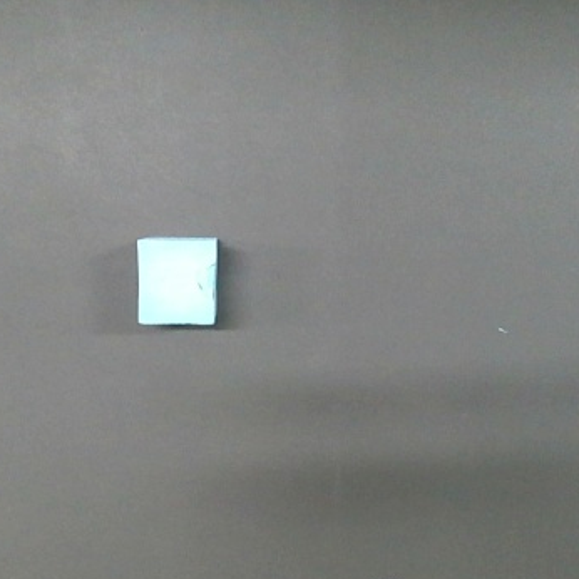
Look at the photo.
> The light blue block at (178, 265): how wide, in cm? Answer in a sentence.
Measured across, the light blue block at (178, 265) comes to 5.7 cm.
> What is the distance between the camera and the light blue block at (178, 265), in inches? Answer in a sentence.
From the lens, the light blue block at (178, 265) is about 18.6 in away.
